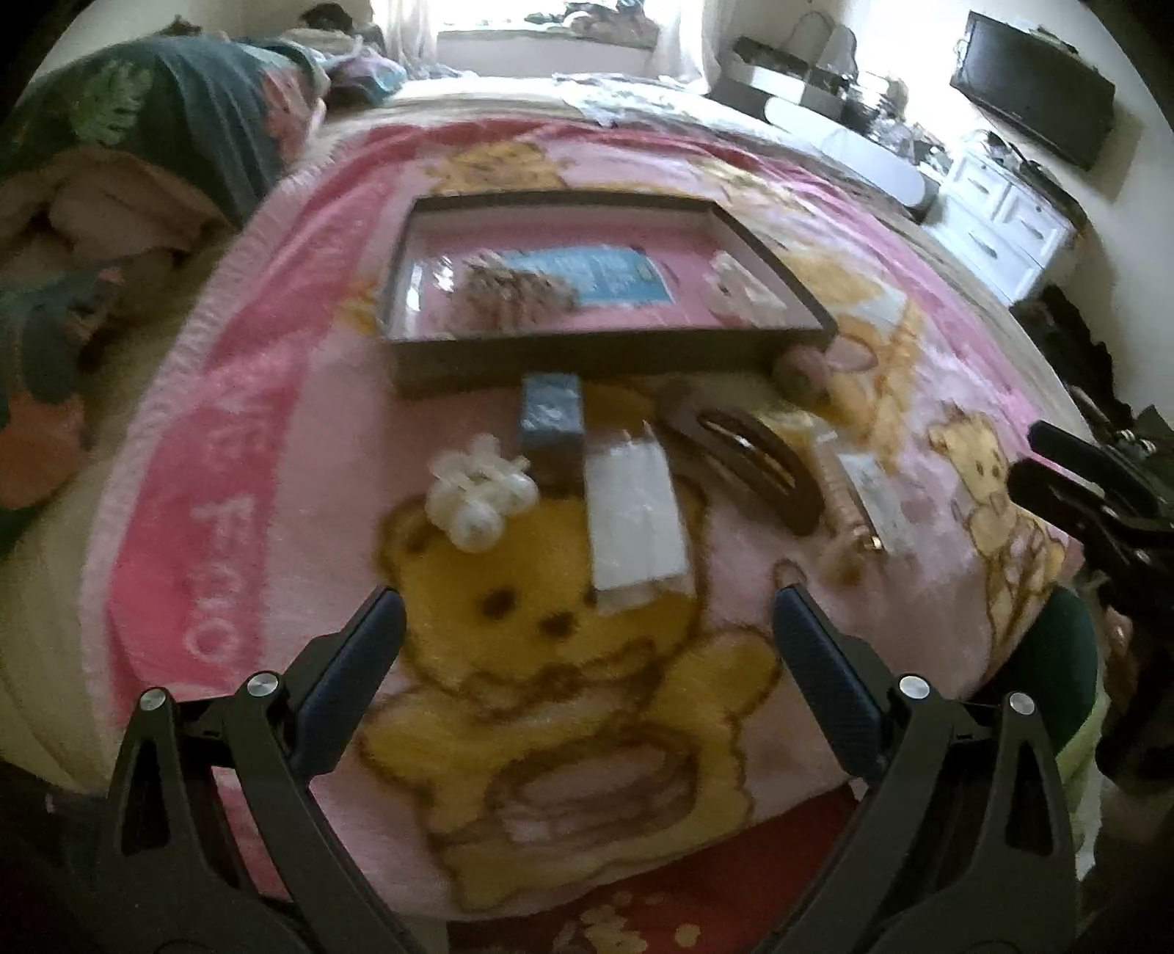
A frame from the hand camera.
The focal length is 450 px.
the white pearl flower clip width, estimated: 4.1 centimeters.
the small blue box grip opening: 3.1 centimeters.
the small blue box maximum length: 6.1 centimeters.
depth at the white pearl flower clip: 17.9 centimeters.
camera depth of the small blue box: 21.1 centimeters.
